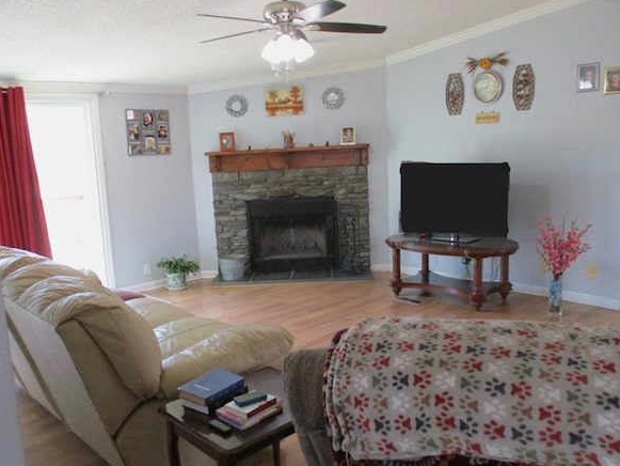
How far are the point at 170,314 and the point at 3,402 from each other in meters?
2.38

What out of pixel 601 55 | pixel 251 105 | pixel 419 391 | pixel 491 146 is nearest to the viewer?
pixel 419 391

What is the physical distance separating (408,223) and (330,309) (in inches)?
42.9

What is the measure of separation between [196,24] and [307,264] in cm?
314

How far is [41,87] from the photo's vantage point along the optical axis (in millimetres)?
5055

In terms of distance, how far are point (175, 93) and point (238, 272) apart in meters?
2.18

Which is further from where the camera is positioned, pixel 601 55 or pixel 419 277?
pixel 419 277

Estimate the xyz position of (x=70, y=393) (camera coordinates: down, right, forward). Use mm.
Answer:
(638, -949, 2036)

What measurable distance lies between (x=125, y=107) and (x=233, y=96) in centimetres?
120

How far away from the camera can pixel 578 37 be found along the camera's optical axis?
4.15 meters

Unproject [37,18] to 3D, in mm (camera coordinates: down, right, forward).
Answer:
(-1332, -1694, 3206)

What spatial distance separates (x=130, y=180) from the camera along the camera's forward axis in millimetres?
5657

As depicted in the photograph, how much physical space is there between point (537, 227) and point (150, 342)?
382 cm

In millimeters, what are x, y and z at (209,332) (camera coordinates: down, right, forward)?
(529, -531, 2724)

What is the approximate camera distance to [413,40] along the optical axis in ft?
16.0

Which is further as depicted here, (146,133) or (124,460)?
(146,133)

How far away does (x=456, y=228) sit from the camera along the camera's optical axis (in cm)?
463

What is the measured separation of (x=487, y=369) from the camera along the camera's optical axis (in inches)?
37.6

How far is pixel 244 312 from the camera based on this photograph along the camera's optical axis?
468 cm

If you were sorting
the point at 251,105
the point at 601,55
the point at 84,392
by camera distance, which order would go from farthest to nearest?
the point at 251,105
the point at 601,55
the point at 84,392

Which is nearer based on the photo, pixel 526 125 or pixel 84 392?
pixel 84 392

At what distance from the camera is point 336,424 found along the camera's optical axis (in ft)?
3.48

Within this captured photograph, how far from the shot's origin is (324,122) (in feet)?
19.4
